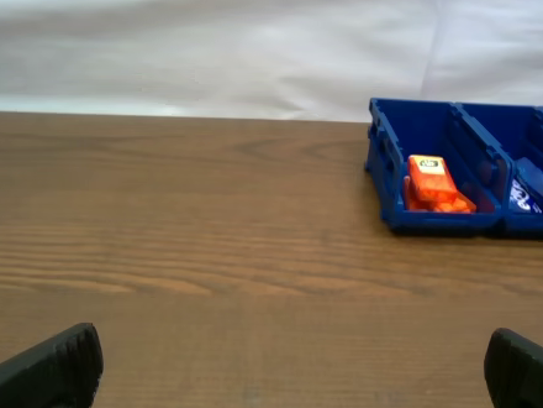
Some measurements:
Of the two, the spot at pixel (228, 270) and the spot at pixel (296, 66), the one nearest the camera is the spot at pixel (228, 270).
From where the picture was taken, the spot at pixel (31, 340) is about 274 mm away.
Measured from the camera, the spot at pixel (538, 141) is 435 mm away.
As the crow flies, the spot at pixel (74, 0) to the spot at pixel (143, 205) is 305 mm.
